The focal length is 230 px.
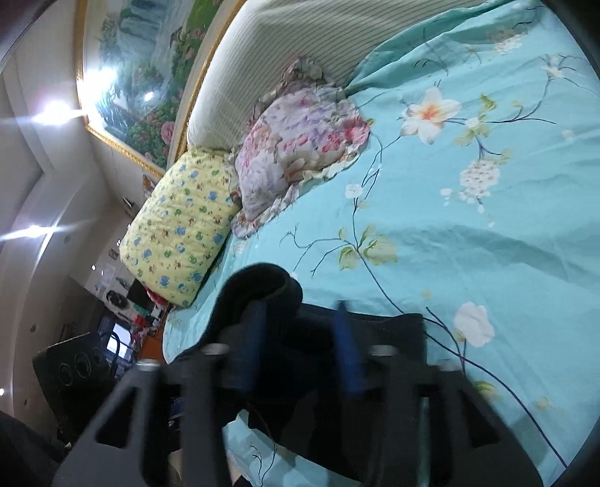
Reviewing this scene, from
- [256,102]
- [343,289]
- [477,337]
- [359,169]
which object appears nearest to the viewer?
[477,337]

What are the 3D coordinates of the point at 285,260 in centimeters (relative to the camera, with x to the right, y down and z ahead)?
(-2.2, 2.4, 39.3)

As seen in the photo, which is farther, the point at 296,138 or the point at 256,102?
the point at 256,102

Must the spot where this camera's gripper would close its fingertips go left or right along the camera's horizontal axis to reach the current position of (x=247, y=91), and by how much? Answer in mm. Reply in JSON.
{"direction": "left", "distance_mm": 131}

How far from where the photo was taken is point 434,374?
63 millimetres

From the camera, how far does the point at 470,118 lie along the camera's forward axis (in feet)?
0.582

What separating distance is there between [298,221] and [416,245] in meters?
0.265

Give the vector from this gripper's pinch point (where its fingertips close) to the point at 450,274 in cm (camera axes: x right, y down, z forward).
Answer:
(11.3, -1.6, 1.5)

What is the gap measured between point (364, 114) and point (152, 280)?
0.709 m

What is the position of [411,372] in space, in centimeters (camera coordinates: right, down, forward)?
(3.9, 4.3, 6.4)

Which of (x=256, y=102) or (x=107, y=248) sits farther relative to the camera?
(x=107, y=248)

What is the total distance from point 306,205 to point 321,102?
228mm

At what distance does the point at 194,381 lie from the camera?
6.1cm

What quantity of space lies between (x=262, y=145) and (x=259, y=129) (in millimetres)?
47

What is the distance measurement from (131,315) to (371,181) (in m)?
3.180

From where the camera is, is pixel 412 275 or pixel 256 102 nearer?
pixel 412 275

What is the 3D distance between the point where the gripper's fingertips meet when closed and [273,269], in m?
0.029

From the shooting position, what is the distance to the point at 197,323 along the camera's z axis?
1.859 ft

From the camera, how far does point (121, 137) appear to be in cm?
112.8

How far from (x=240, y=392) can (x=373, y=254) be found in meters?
0.192

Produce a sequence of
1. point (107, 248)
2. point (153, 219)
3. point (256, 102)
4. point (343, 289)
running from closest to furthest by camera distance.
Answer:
point (343, 289) < point (256, 102) < point (153, 219) < point (107, 248)

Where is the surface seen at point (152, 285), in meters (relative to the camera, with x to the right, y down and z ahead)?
(-0.443, 0.117, 0.596)

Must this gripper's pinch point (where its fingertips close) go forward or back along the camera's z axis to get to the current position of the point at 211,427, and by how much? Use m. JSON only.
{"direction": "back", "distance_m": 0.084}

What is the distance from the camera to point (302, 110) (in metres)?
0.421

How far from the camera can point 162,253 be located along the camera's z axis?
24.95 inches

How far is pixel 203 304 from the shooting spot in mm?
616

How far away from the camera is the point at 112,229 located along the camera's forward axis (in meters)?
2.336
